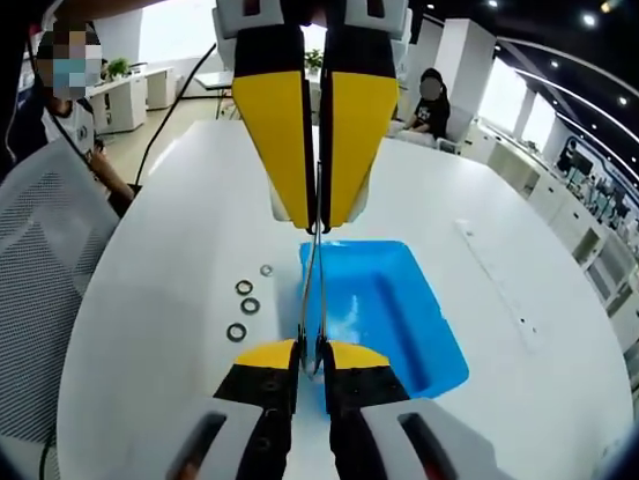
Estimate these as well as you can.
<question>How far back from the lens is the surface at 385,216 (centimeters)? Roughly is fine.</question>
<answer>Around 39 cm.</answer>
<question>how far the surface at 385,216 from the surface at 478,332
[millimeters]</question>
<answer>234 mm or so.</answer>
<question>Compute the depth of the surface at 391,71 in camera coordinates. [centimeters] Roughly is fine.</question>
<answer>Depth: 6 cm.</answer>
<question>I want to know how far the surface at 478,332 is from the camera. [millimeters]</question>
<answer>I'd estimate 250 mm.</answer>
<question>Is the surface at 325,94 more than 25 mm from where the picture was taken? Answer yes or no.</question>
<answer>Yes.</answer>
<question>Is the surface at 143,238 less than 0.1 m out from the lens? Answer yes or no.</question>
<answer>No.</answer>
